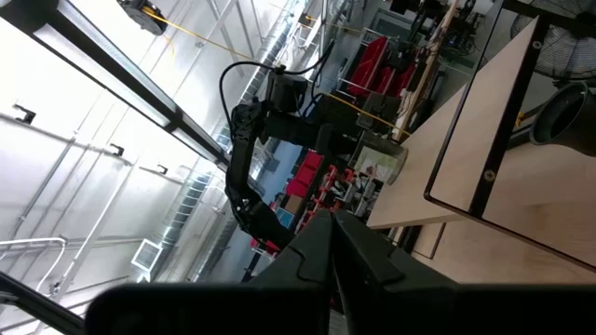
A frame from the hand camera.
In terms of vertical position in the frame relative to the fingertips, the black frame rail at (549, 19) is further up.
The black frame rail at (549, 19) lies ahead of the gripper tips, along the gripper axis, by 7.8 inches.
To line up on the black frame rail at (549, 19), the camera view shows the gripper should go up.
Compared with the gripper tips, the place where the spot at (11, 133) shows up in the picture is higher.
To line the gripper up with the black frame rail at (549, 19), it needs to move 8.3 inches to the right.
